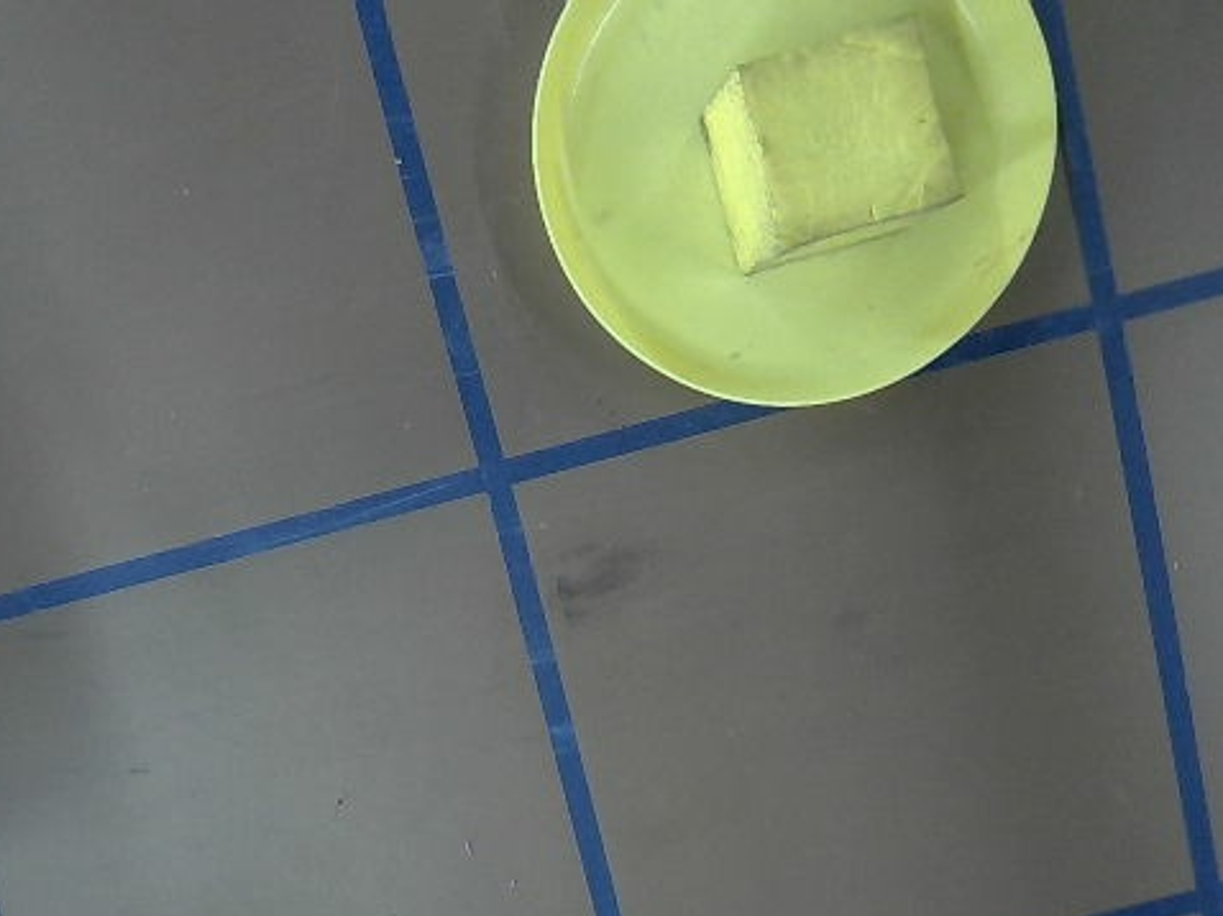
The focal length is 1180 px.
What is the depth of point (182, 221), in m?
0.436
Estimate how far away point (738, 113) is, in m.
0.378
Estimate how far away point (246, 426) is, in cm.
44.8
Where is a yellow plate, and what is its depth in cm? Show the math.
Position in the image: (832, 326)
Endpoints: (541, 202), (1042, 202)
Size in the image = 1042 − 541 = 501 px
Actual size ≈ 17.8 cm
Depth = focal length × actual size ÷ size in the image = 1180 × 17.8 ÷ 501 = 41.9 cm
